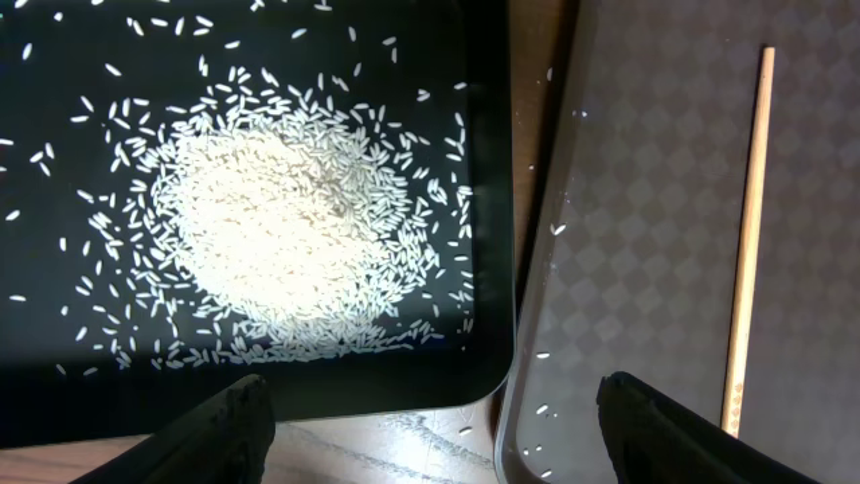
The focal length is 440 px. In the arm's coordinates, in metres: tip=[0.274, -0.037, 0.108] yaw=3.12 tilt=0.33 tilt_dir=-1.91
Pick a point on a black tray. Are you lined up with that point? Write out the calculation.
Black tray: at (58, 409)
Where the gripper would land: (406, 277)
Gap right in the image ≈ -0.155 m
Gap up in the image ≈ -0.056 m
Image right, in the arm's axes = (cos(yaw), sin(yaw)) = (cos(3.12), sin(3.12)) = (-1.000, 0.022)
Image up, in the arm's axes = (-sin(yaw), cos(yaw)) = (-0.022, -1.000)
Move = gap right * image right + gap up * image up = -0.155 * (-1.000, 0.022) + (-0.056) * (-0.022, -1.000) = (0.156, 0.053) m
Target = tip + move = (0.274, -0.037) + (0.156, 0.053) = (0.430, 0.016) m
Distance to move = sqrt(0.156^2 + 0.053^2) = 0.165 m
Lined up (within 0.02 m)? 0.165 >= 0.02, so no
